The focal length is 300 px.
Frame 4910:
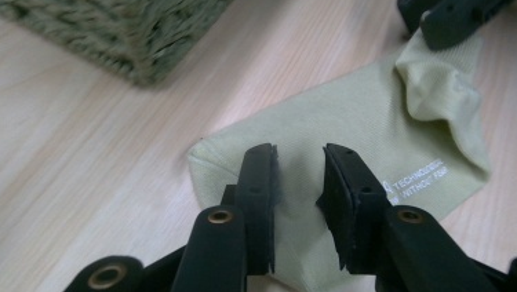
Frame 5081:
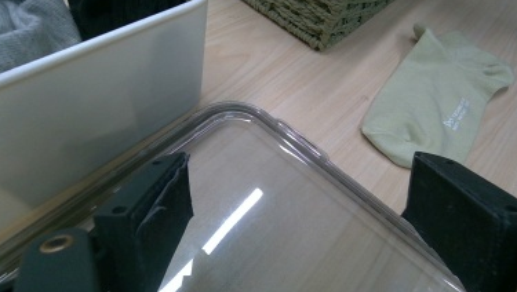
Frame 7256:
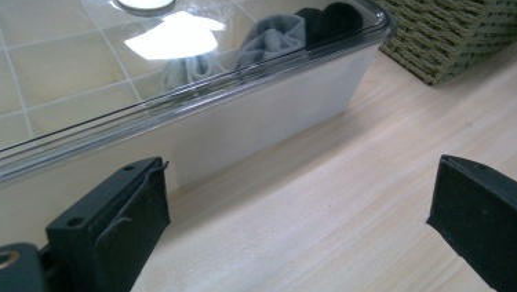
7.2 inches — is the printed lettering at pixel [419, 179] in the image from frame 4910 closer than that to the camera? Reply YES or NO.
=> YES
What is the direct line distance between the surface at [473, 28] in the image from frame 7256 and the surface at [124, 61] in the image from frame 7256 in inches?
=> The surface at [124, 61] in the image from frame 7256 lies at a distance from the surface at [473, 28] in the image from frame 7256 of about 11.3 inches.
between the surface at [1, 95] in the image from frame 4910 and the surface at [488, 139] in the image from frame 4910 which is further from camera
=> Between the surface at [1, 95] in the image from frame 4910 and the surface at [488, 139] in the image from frame 4910, the more distant from the lens is the surface at [488, 139] in the image from frame 4910.
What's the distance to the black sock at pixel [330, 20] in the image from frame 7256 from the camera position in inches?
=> The black sock at pixel [330, 20] in the image from frame 7256 is at a depth of 8.7 inches.
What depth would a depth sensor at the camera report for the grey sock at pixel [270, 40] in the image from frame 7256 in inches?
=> From the look of it, the grey sock at pixel [270, 40] in the image from frame 7256 is 7.7 inches from the camera.
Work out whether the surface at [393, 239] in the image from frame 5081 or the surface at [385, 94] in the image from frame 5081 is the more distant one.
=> Of the surface at [393, 239] in the image from frame 5081 and the surface at [385, 94] in the image from frame 5081, the more distant from the viewpoint is the surface at [385, 94] in the image from frame 5081.
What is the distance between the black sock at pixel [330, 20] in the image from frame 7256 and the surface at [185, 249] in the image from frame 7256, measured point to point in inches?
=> Measured in 3D, the distance from the black sock at pixel [330, 20] in the image from frame 7256 to the surface at [185, 249] in the image from frame 7256 is 7.4 inches.
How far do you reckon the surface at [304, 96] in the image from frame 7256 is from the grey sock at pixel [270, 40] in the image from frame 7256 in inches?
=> The grey sock at pixel [270, 40] in the image from frame 7256 lies at a distance from the surface at [304, 96] in the image from frame 7256 of about 1.7 inches.
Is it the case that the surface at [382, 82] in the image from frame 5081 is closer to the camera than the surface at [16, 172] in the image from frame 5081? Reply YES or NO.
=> NO
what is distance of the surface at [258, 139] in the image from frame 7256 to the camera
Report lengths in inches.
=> Relative to the camera, the surface at [258, 139] in the image from frame 7256 sits at a depth of 8.3 inches.
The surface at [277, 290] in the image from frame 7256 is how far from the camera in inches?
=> The distance from the camera to the surface at [277, 290] in the image from frame 7256 is 6.6 inches.
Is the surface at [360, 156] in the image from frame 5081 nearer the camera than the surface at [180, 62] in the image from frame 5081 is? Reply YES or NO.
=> NO
